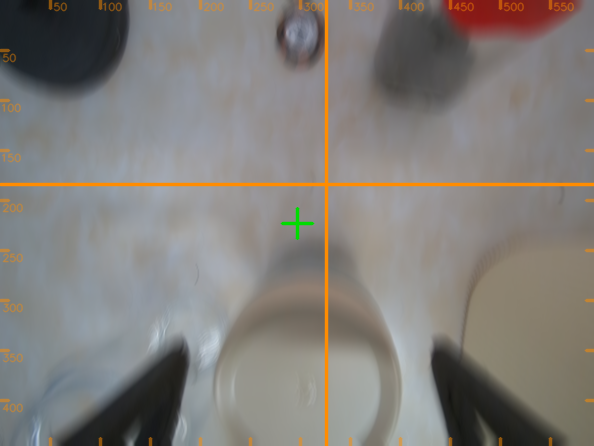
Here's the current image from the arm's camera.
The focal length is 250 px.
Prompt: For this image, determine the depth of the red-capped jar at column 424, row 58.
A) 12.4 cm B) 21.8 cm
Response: A

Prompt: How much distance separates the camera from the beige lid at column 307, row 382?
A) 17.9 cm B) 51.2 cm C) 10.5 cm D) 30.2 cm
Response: C

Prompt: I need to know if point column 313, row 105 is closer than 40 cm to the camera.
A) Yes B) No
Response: A

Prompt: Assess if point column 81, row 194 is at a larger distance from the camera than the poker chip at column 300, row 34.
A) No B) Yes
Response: B

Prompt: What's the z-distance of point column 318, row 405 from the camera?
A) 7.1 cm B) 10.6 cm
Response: B

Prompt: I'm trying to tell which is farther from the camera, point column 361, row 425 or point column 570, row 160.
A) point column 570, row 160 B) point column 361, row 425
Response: A

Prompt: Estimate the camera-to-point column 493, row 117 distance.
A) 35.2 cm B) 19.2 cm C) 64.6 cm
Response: B

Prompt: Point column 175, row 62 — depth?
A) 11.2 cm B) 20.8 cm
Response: B

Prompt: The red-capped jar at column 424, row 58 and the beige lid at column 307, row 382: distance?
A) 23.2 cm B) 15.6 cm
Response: B

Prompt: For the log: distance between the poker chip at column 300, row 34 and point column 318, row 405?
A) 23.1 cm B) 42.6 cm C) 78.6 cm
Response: A

